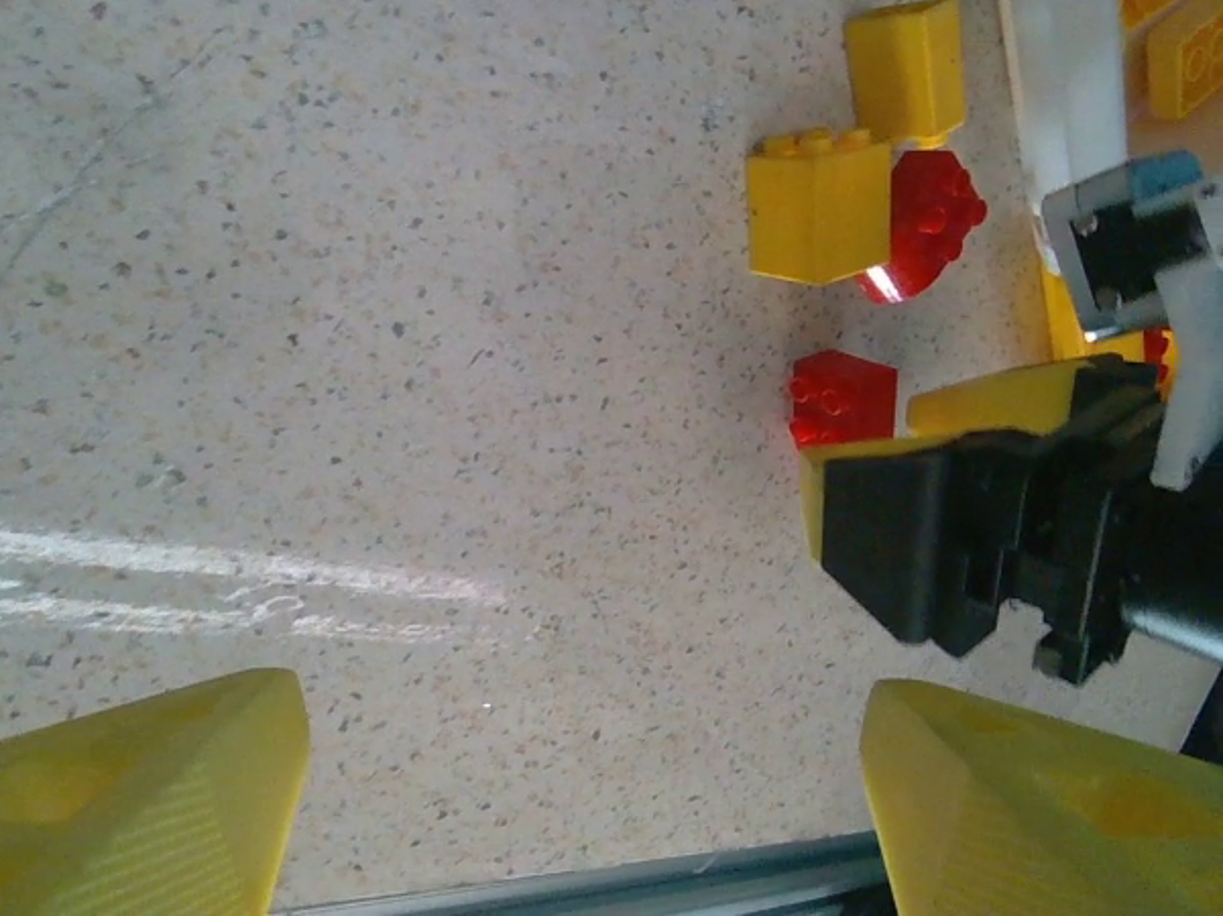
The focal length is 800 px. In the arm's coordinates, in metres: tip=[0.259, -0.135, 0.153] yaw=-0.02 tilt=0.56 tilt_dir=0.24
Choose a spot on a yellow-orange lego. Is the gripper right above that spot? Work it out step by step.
Yellow-orange lego: at (1185, 45)
Going straight down, the gripper lands at: (305, 405)
Gap right in the image ≈ 0.347 m
Gap up in the image ≈ 0.103 m
Image right, in the arm's axes = (cos(yaw), sin(yaw)) = (cos(-0.02), sin(-0.02)) = (1.000, -0.020)
Image up, in the arm's axes = (-sin(yaw), cos(yaw)) = (0.020, 1.000)
Move = gap right × image right + gap up × image up = 0.347 × (1.000, -0.020) + 0.103 × (0.020, 1.000) = (0.349, 0.096) m
Goal = tip + move = (0.259, -0.135) + (0.349, 0.096) = (0.608, -0.039) m
Length of the move = √(0.349² + 0.096²) = 0.362 m
Lined up (within 0.02 m)? 0.362 ≥ 0.02, so no
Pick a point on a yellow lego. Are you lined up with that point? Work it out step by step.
Yellow lego: at (819, 188)
Going straight down, the gripper lands at: (305, 405)
Gap right in the image ≈ 0.146 m
Gap up in the image ≈ 0.053 m
Image right, in the arm's axes = (cos(yaw), sin(yaw)) = (cos(-0.02), sin(-0.02)) = (1.000, -0.020)
Image up, in the arm's axes = (-sin(yaw), cos(yaw)) = (0.020, 1.000)
Move = gap right × image right + gap up × image up = 0.146 × (1.000, -0.020) + 0.053 × (0.020, 1.000) = (0.147, 0.050) m
Goal = tip + move = (0.259, -0.135) + (0.147, 0.050) = (0.406, -0.085) m
Length of the move = √(0.147² + 0.050²) = 0.155 m
Lined up (within 0.02 m)? 0.155 ≥ 0.02, so no
